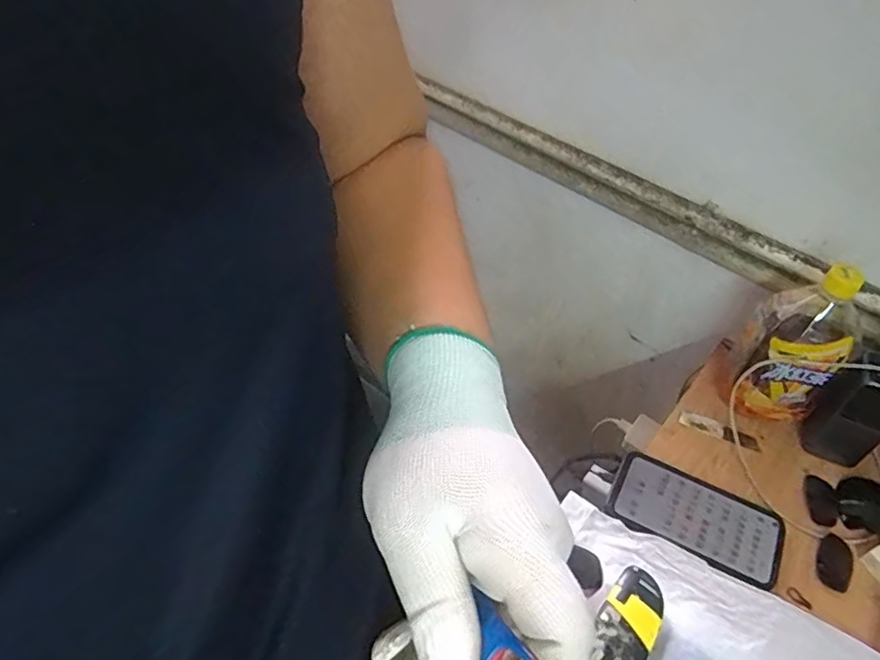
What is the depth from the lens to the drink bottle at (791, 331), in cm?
61.3
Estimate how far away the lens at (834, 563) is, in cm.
56.8
